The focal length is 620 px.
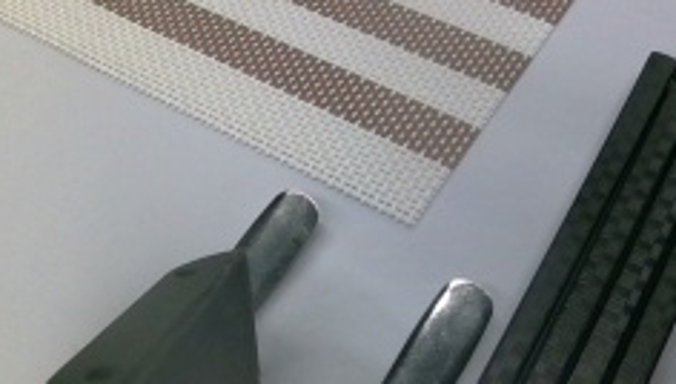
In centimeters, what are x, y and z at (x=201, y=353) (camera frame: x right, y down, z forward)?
(-1.5, 1.9, 7.3)

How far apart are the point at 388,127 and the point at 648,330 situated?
64 mm

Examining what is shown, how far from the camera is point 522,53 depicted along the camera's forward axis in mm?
134

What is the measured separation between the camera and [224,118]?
13.6 centimetres

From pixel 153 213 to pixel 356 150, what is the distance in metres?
0.041

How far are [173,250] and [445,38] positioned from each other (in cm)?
7.3

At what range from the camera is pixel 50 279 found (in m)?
0.121

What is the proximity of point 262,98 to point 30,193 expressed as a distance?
0.049m

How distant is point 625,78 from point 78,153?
0.375 ft

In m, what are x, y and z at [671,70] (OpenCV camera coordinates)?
(0.067, -0.025, 0.118)

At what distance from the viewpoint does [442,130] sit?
126 mm

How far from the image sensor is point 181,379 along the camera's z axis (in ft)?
0.222

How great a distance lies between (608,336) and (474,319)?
0.022 m

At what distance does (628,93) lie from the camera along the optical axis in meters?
0.124

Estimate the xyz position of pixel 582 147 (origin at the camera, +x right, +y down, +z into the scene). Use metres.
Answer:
(0.048, -0.009, 0.118)

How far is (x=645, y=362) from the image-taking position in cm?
8.9

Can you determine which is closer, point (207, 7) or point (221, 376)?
point (221, 376)

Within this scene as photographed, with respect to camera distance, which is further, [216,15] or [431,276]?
[216,15]

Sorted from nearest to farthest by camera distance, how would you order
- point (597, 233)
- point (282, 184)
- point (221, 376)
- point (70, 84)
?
point (221, 376) → point (597, 233) → point (282, 184) → point (70, 84)

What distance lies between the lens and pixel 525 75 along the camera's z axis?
0.130m

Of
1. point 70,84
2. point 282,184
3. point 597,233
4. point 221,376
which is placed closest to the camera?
point 221,376

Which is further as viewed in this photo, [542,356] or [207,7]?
[207,7]

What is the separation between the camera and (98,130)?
0.139 meters
